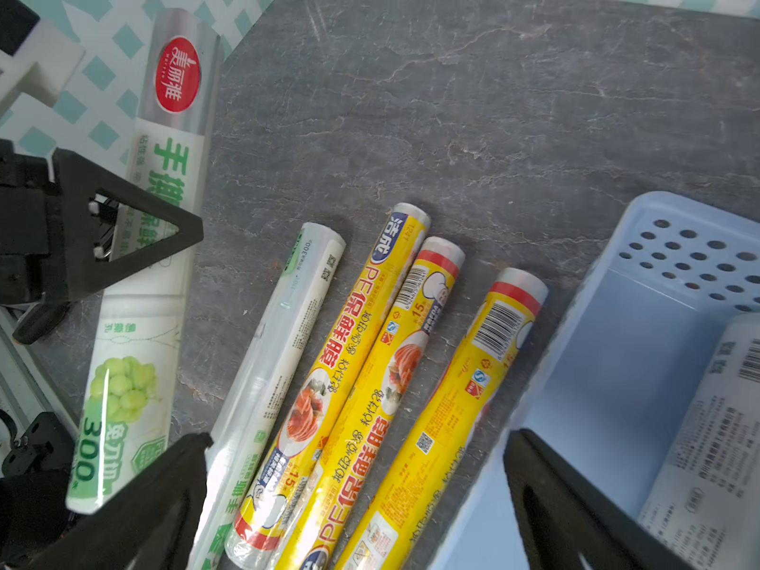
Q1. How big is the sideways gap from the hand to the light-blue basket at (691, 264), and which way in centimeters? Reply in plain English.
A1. 23.5 cm right or so.

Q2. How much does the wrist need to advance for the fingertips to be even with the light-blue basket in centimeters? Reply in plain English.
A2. 14.2 cm forward.

